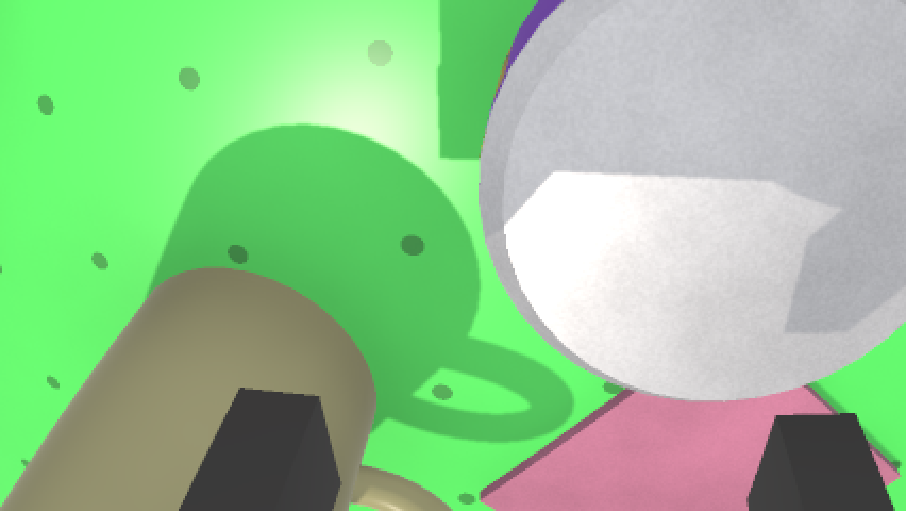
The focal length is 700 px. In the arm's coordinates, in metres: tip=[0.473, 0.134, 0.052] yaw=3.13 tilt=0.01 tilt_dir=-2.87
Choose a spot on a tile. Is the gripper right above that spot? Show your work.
Tile: pixel (656, 486)
Where the gripper would land: (548, 333)
Offset right in the picture ≈ 0.032 m
Offset up in the picture ≈ -0.076 m
Picture right, in the arm's axes = (cos(yaw), sin(yaw)) = (cos(3.13), sin(3.13)) = (-1.000, 0.012)
Picture up, in the arm's axes = (-sin(yaw), cos(yaw)) = (-0.012, -1.000)
Move = offset right × picture right + offset up × picture up = 0.032 × (-1.000, 0.012) + (-0.076) × (-0.012, -1.000) = (-0.031, 0.076) m
Target = tip + move = (0.473, 0.134) + (-0.031, 0.076) = (0.442, 0.210) m
Distance to move = √((-0.031)² + 0.076²) = 0.082 m
Lined up (within 0.02 m)? 0.082 ≥ 0.02, so no
